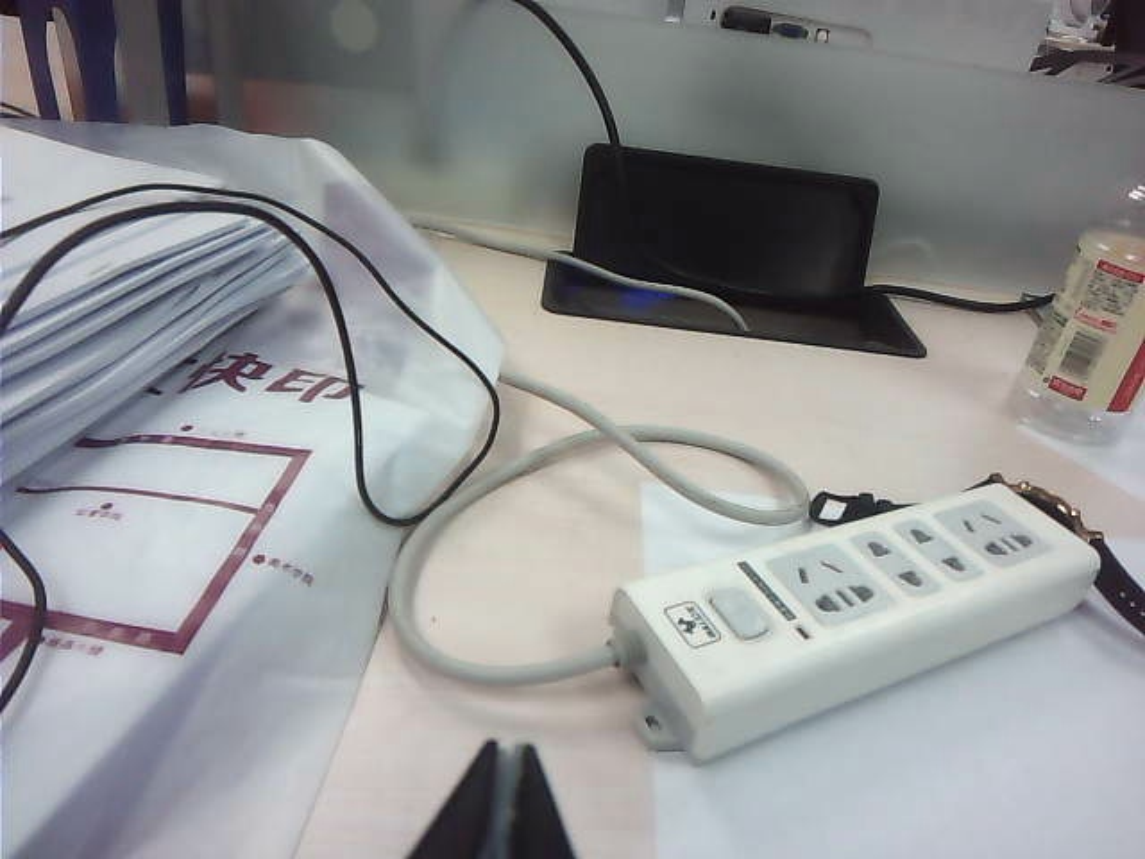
the power strip at (754, 643) observed depth: 26.2 centimeters.
the power strip at (754, 643)_width: 6.0 centimeters.
